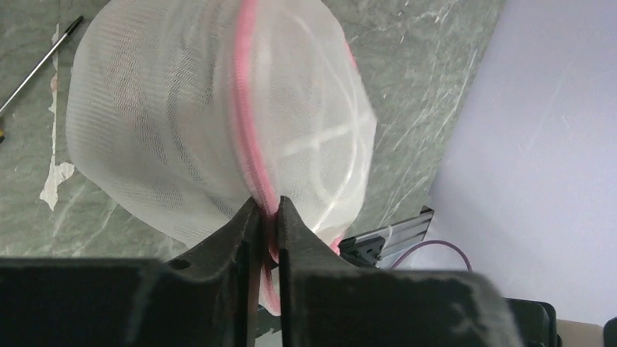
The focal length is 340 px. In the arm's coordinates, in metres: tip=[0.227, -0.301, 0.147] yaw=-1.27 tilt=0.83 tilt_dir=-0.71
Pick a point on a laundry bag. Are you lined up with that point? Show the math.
Laundry bag: pixel (220, 112)
Where the gripper would land if it went straight down: (148, 121)
Error right in the image ≈ -0.012 m (measured in the arm's xy plane; from this camera angle, the point appears right of the landing spot)
Error up in the image ≈ 0.041 m
Image right, in the arm's axes = (cos(yaw), sin(yaw)) = (cos(-1.27), sin(-1.27)) = (0.296, -0.955)
Image up, in the arm's axes = (-sin(yaw), cos(yaw)) = (0.955, 0.296)
Move = error right * image right + error up * image up = -0.012 * (0.296, -0.955) + 0.041 * (0.955, 0.296) = (0.036, 0.024) m
Target = tip + move = (0.227, -0.301) + (0.036, 0.024) = (0.263, -0.277) m
Length of the move = sqrt(0.036^2 + 0.024^2) = 0.043 m
Lined up (within 0.02 m)? 0.043 >= 0.02, so no
